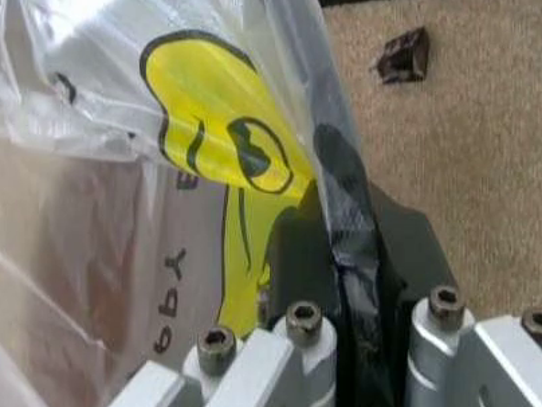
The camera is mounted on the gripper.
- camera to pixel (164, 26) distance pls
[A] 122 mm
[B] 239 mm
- A
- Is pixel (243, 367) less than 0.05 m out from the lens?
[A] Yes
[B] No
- B
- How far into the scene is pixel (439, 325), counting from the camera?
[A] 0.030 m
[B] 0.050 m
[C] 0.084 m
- C
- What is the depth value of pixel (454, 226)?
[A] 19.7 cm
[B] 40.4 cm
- B
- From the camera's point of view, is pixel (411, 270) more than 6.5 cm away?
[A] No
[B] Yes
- B
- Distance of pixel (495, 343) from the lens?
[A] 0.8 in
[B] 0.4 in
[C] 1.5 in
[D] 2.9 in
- D
